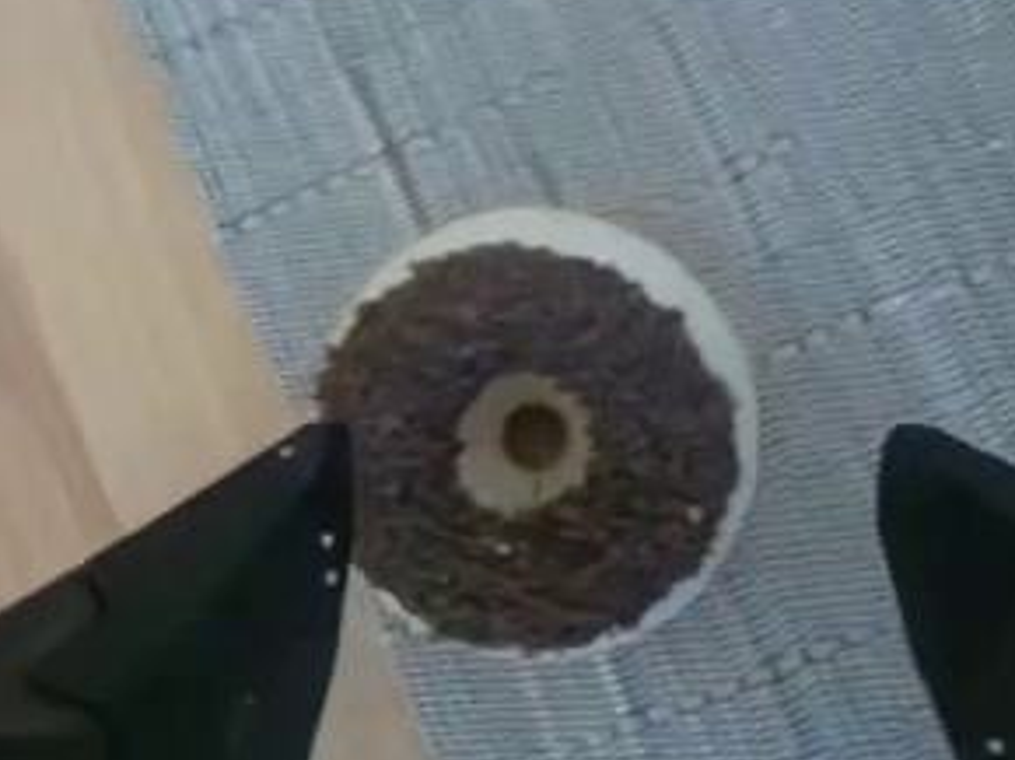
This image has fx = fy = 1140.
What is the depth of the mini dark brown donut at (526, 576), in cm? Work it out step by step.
Actual size ~ 4.3 cm
Edge pixels: (489, 247), (584, 642)
Size in the image = sqrt((584 - 489)**2 + (642 - 247)**2) = 406 px
Distance from the camera = focal length * actual size / size in the image = 1140 * 4.3 / 406 = 12.1 cm
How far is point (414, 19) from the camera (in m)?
0.147
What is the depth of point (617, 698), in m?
0.136
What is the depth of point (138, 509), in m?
0.148
